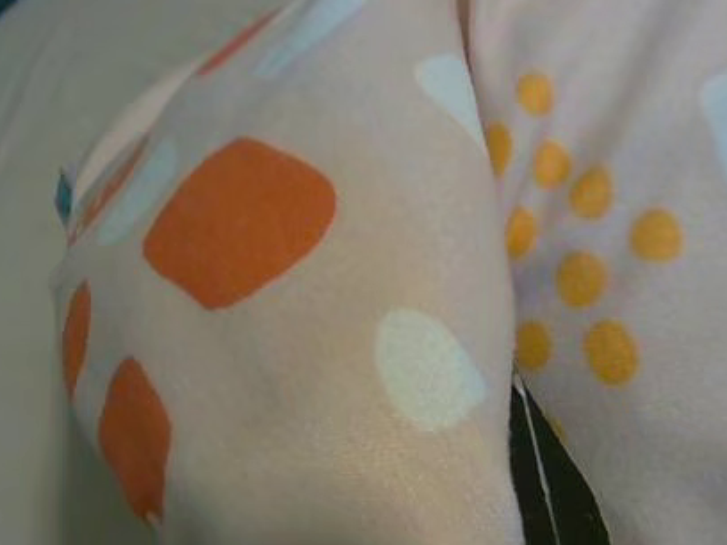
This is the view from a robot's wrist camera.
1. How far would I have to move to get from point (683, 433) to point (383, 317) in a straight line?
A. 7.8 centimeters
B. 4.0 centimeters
B
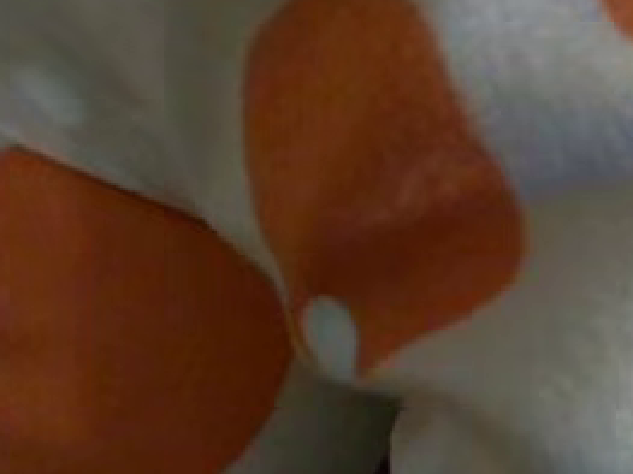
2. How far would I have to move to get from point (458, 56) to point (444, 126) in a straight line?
0.4 centimeters
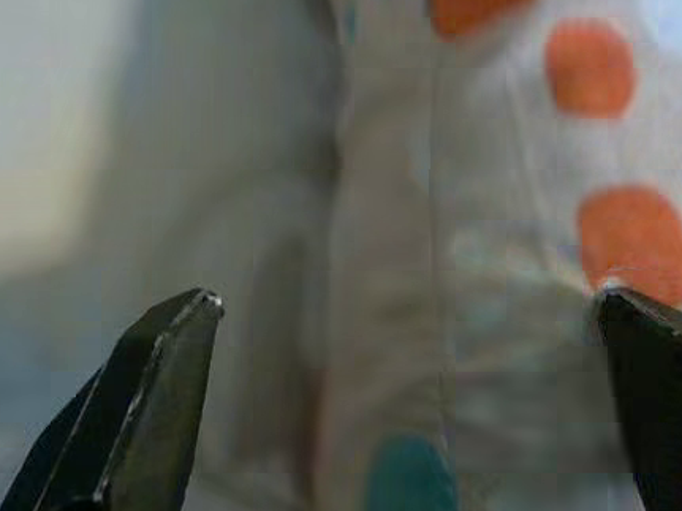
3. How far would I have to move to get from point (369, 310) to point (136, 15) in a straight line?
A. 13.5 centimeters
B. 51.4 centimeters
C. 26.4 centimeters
A
